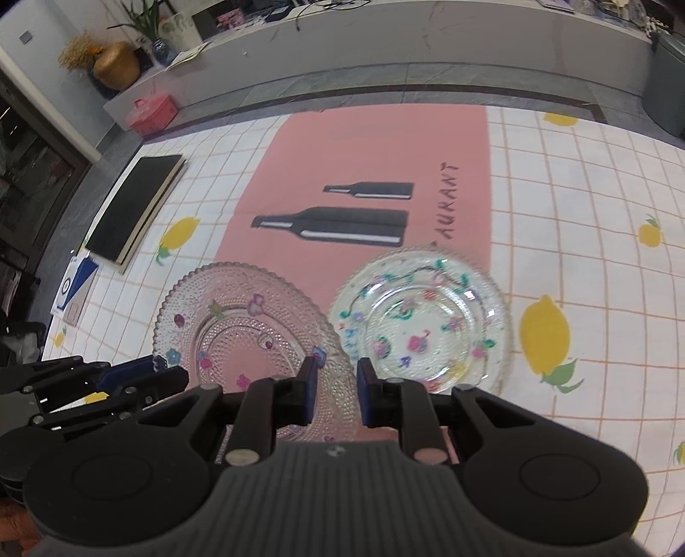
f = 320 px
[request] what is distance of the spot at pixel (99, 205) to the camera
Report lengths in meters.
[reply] Estimated at 1.476 m.
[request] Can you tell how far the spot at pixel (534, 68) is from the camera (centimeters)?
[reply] The depth is 91.5 cm.
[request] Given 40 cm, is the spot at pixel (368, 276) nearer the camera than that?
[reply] Yes
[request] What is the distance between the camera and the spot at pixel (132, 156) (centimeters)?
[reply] It's about 157.7 cm away.
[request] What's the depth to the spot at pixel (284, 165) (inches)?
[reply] About 15.7 in.
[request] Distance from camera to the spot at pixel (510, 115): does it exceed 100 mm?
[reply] Yes
